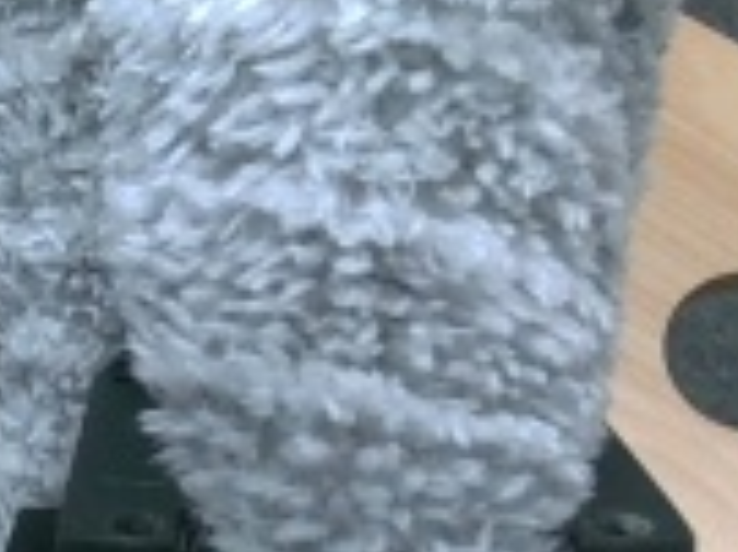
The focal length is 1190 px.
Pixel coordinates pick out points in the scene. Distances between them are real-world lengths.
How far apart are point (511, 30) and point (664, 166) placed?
0.316m

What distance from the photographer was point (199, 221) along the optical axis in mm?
79

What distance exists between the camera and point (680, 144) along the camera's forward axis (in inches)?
15.28

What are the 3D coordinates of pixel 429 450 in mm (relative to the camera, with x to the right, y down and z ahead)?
(4, 11, 78)

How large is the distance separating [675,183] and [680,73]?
0.039 meters

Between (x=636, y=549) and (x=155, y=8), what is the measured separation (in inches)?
1.88

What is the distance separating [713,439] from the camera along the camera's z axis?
0.350m

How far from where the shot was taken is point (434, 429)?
0.078 meters

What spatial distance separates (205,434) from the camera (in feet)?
0.261

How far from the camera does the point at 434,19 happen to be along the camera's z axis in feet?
0.259

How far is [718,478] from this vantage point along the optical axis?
0.345m

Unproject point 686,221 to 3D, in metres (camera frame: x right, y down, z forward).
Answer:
(0.095, -0.016, 0.378)

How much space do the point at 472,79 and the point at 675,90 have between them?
332 millimetres

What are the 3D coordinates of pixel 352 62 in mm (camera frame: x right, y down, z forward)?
(-1, -14, 78)

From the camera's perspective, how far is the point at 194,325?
7.9cm

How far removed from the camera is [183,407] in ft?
0.263

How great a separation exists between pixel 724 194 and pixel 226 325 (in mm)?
324

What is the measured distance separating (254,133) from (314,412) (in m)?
0.019
